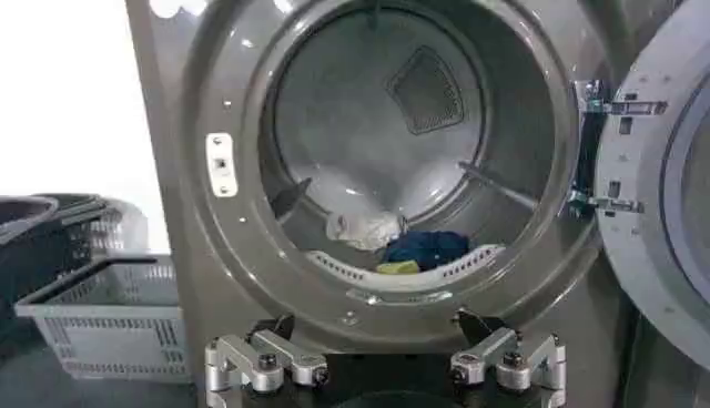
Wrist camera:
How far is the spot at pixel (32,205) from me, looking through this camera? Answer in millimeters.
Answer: 120 mm
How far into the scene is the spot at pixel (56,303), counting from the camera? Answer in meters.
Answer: 0.099 m
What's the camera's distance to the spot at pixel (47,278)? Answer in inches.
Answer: 4.5 in
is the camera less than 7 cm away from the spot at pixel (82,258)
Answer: no
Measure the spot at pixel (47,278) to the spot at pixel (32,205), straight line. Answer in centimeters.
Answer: 2.5 cm
